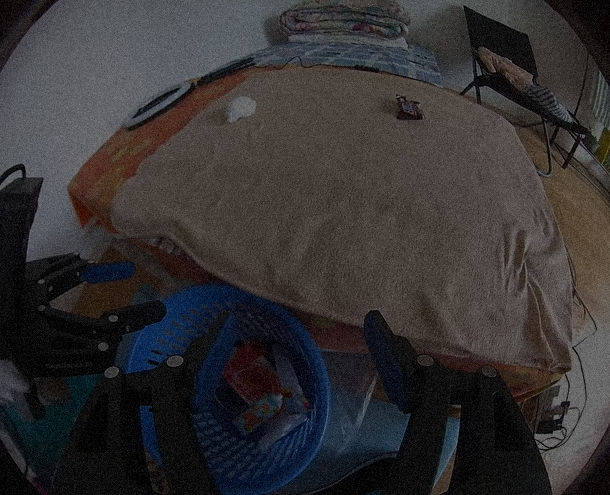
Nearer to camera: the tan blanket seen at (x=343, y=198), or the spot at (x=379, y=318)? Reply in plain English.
I'd say the spot at (x=379, y=318).
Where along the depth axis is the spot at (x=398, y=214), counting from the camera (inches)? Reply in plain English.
8.1 inches.
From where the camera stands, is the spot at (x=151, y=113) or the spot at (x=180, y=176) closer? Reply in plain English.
Going with the spot at (x=180, y=176).
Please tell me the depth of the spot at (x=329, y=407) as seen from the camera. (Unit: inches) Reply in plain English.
About 6.9 inches from the camera.
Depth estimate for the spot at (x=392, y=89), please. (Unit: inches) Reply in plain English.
I'd estimate 14.0 inches.
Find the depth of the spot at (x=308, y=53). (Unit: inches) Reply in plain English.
Roughly 28.1 inches from the viewpoint.
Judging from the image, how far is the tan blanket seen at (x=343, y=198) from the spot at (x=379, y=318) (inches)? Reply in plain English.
Looks like 5.7 inches.
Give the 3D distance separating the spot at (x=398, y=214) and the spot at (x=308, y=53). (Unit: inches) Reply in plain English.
I'd say 37.3 inches.
